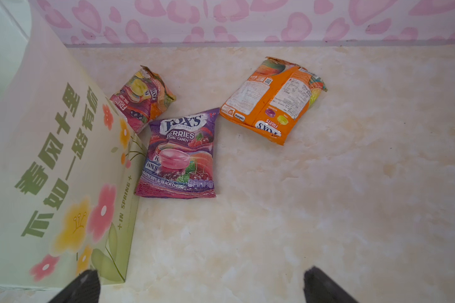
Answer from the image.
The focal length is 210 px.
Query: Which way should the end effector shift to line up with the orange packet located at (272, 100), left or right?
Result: For alignment with the orange packet located at (272, 100), the direction of travel is right.
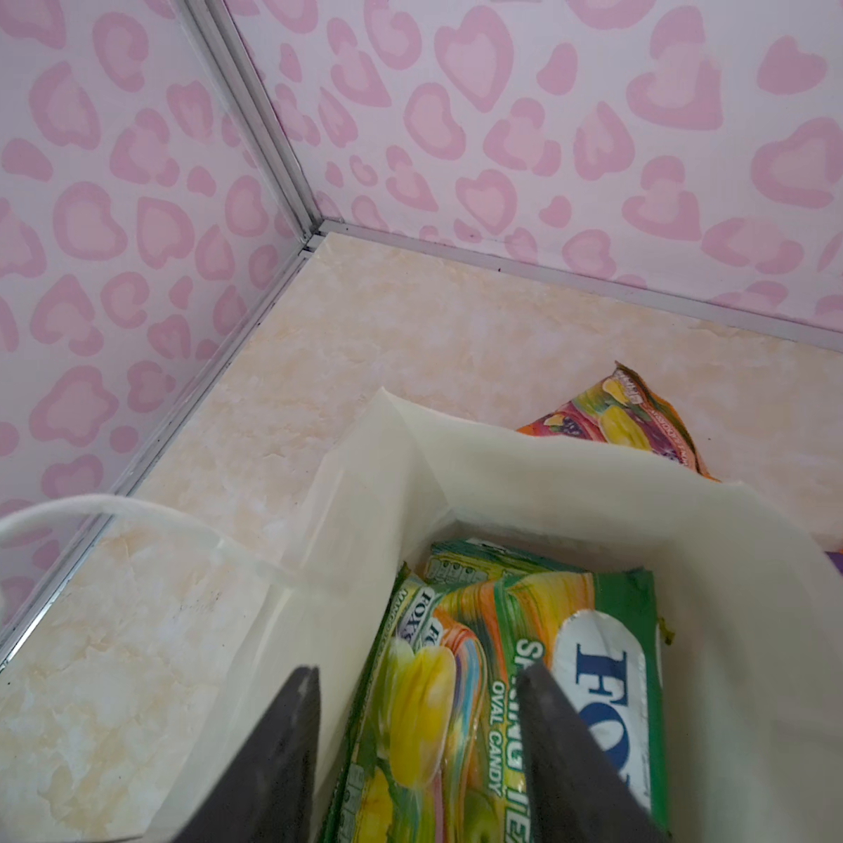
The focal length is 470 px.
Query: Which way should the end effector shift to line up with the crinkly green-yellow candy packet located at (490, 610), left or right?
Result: For alignment with the crinkly green-yellow candy packet located at (490, 610), the direction of travel is right.
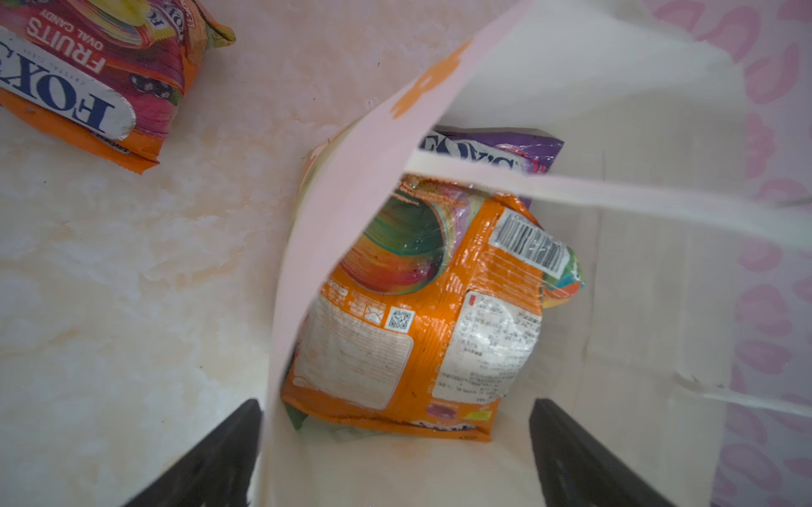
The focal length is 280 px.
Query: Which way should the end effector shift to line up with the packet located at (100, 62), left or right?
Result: For alignment with the packet located at (100, 62), the direction of travel is left.
